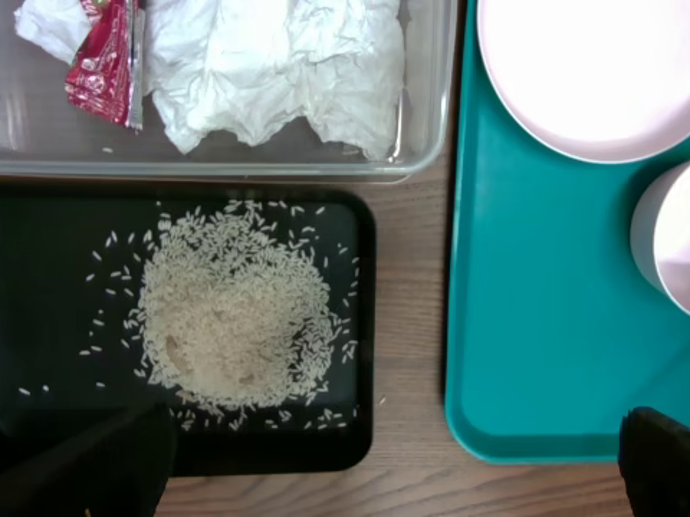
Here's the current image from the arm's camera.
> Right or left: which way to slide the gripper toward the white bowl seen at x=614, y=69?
Pretty sure it's right.
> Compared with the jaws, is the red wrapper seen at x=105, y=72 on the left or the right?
Hmm, left.
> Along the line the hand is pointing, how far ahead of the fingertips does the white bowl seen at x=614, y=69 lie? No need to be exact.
Something like 282 mm.
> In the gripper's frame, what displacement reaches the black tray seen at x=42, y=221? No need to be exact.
Move 234 mm left, 39 mm down and 212 mm forward.
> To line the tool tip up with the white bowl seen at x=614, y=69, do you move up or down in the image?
It's up.
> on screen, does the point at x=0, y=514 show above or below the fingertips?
The point at x=0, y=514 appears below the fingertips in the image.
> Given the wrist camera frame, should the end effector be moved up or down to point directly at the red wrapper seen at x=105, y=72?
Move the hand up.
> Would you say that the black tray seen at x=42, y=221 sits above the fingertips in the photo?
Yes.
